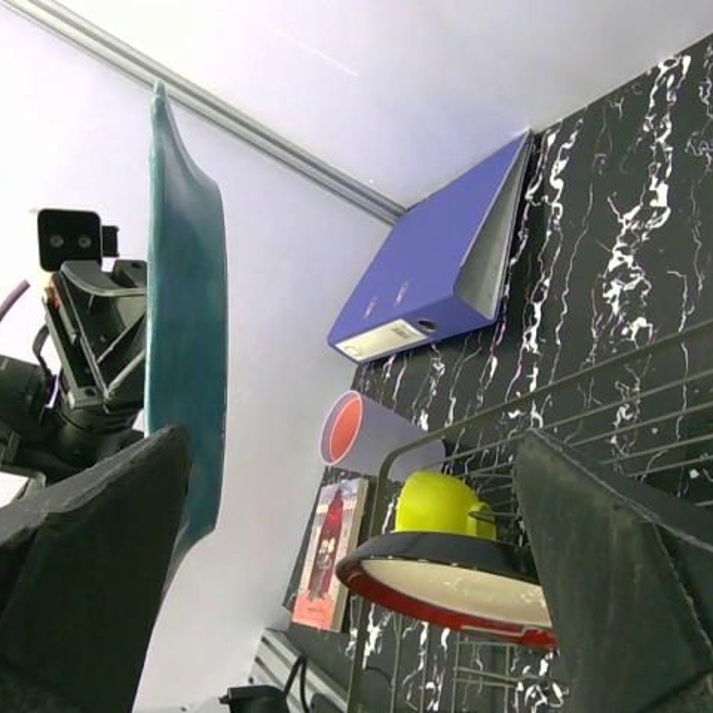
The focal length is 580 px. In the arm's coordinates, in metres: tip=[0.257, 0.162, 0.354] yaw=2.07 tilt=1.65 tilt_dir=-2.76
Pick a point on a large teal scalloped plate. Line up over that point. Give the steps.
Large teal scalloped plate: pixel (186, 342)
Spot straight below the gripper: right of the picture
Gap right in the picture ≈ -0.023 m
Gap up in the picture ≈ 0.034 m
Picture right, in the arm's axes = (cos(yaw), sin(yaw)) = (cos(2.07), sin(2.07)) = (-0.479, 0.878)
Picture up, in the arm's axes = (-sin(yaw), cos(yaw)) = (-0.878, -0.479)
Move = gap right × picture right + gap up × picture up = -0.023 × (-0.479, 0.878) + 0.034 × (-0.878, -0.479) = (-0.019, -0.036) m
Target = tip + move = (0.257, 0.162) + (-0.019, -0.036) = (0.238, 0.126) m
Distance to move = √((-0.019)² + (-0.036)²) = 0.041 m
Lined up before moving (within 0.02 m)? 0.041 ≥ 0.02, so no
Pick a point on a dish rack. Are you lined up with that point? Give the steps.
Dish rack: pixel (704, 412)
Spot straight below the gripper: right of the picture
Gap right in the picture ≈ -0.022 m
Gap up in the picture ≈ 0.194 m
Picture right, in the arm's axes = (cos(yaw), sin(yaw)) = (cos(2.07), sin(2.07)) = (-0.479, 0.878)
Picture up, in the arm's axes = (-sin(yaw), cos(yaw)) = (-0.878, -0.479)
Move = gap right × picture right + gap up × picture up = -0.022 × (-0.479, 0.878) + 0.194 × (-0.878, -0.479) = (-0.160, -0.112) m
Target = tip + move = (0.257, 0.162) + (-0.160, -0.112) = (0.097, 0.050) m
Distance to move = √((-0.160)² + (-0.112)²) = 0.195 m
Lined up (within 0.02 m)? 0.195 ≥ 0.02, so no
